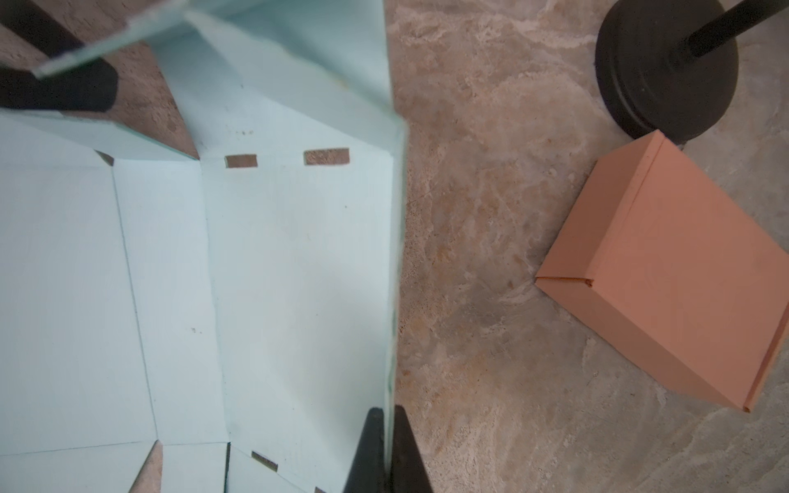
> Viewed in portrait after a clockwise quarter-turn, does the round-based stand at x=670, y=91 lie toward the top or bottom?
Bottom.
> Which half of the picture would contain the part of the orange box at x=664, y=268, left or right, after a flip that keeps the left and right edges where they are?
Right.
